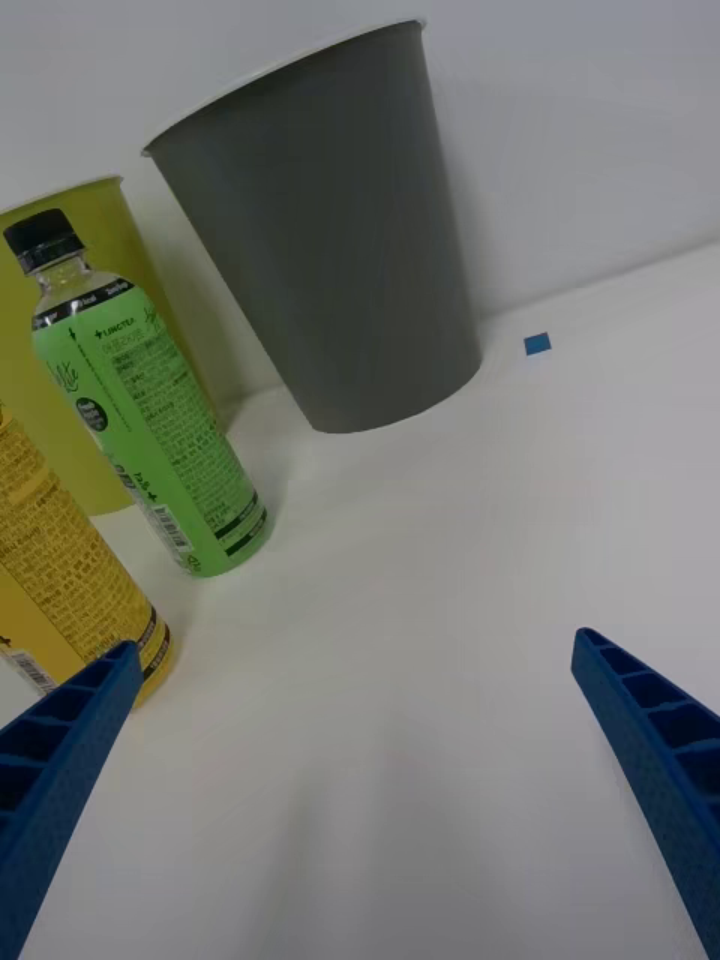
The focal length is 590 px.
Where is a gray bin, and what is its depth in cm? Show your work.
Pixel: (339, 240)
Opposite edges: (274, 69), (439, 399)
Size in the image = √((439 − 274)² + (399 − 69)²) = 369 px
Actual size ≈ 22.8 cm
Depth = focal length × actual size / size in the image = 590 × 22.8 / 369 = 36.5 cm
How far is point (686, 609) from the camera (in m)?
0.210
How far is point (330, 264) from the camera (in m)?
0.378
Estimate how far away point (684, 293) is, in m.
0.437
